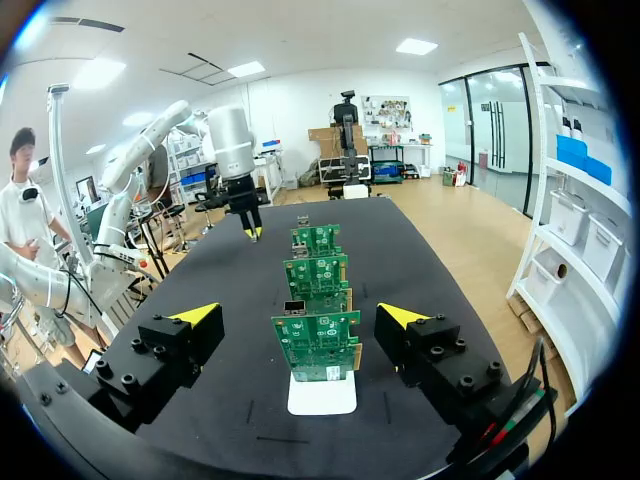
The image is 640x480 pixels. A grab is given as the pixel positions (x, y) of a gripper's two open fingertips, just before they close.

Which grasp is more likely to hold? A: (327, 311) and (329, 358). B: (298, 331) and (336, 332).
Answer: A

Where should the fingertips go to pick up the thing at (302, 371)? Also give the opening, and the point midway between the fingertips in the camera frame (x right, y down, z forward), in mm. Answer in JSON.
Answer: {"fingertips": [[270, 330], [366, 330]], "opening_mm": 77, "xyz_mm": [8, 78, 153]}

